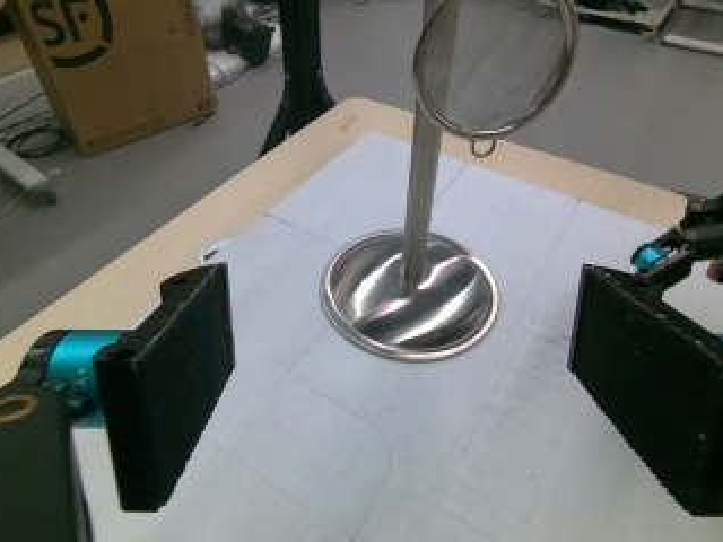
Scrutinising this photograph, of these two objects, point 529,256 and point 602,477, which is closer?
point 602,477

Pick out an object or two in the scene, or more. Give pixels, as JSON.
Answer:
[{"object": "mesh", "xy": [495, 59]}]

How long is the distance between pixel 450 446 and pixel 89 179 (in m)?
1.619

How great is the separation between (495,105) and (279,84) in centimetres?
199.5

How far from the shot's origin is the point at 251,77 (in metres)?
2.121

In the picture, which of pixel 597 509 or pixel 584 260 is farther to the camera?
pixel 584 260

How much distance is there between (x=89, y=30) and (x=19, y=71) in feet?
3.120

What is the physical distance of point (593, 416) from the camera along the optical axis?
1.099ft

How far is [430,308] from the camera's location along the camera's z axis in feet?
1.284

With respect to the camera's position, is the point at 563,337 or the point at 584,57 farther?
the point at 584,57

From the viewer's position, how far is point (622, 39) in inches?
99.19

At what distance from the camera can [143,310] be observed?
1.300 feet

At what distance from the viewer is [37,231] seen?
1390mm

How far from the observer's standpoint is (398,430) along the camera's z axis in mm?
325

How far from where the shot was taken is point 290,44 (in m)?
1.270

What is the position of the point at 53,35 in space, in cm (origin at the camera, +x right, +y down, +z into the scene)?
(-90.0, -68.9, 140.7)

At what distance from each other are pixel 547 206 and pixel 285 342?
0.302m

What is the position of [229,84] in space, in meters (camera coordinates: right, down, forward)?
(-0.561, -0.791, 2.068)
